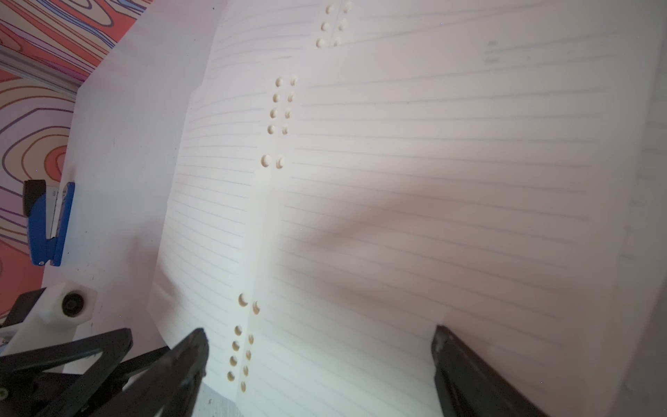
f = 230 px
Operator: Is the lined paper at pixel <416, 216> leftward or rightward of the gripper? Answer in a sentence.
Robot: The lined paper at pixel <416, 216> lies to the gripper's right.
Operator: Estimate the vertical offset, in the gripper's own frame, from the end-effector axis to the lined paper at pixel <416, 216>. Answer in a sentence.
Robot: The up/down offset of the lined paper at pixel <416, 216> from the tool axis, in the end effector's frame, is 3.6 cm up.
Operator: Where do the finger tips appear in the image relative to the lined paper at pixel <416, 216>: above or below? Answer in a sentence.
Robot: The finger tips appear below the lined paper at pixel <416, 216> in the image.
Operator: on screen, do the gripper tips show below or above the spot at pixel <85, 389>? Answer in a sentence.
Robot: The gripper tips appear above the spot at pixel <85, 389> in the photo.
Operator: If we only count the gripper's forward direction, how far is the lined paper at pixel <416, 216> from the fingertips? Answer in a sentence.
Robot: Along the tool axis, the lined paper at pixel <416, 216> sits beyond the tool tip by 3.4 cm.
